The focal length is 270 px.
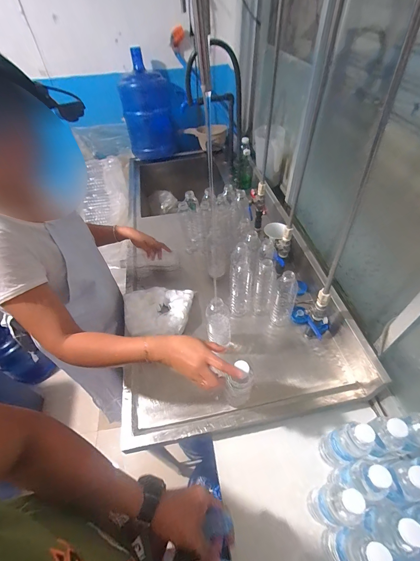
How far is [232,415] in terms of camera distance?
2.147 feet

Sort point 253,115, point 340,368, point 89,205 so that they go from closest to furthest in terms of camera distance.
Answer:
point 340,368, point 89,205, point 253,115

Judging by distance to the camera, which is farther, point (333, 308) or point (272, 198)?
point (272, 198)

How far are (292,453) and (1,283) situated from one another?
2.391 feet

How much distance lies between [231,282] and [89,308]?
1.355 feet

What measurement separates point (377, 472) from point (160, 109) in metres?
1.536

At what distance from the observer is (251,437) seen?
66.2cm

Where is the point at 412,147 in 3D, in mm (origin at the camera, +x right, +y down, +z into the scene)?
(570, -372, 758)

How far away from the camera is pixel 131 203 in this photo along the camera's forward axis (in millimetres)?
1205

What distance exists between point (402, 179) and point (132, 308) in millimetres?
894

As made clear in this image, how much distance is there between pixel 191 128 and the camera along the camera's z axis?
4.631ft

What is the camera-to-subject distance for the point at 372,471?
450mm

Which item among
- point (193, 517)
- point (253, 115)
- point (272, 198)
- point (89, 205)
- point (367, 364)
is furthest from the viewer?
point (253, 115)

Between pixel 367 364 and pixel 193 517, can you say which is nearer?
pixel 193 517

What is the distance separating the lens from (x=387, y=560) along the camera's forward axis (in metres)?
0.377

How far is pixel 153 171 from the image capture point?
4.817 feet

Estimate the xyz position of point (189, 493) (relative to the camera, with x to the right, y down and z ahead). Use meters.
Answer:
(-0.035, 0.356, 0.449)

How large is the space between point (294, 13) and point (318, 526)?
80.97 inches

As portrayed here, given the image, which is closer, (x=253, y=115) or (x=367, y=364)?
(x=367, y=364)

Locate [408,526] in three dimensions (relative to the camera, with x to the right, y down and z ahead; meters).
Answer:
(0.298, 0.369, 0.402)

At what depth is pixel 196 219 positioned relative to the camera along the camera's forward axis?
1021 millimetres

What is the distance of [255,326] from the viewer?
2.783 ft

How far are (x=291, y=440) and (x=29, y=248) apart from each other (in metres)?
0.746
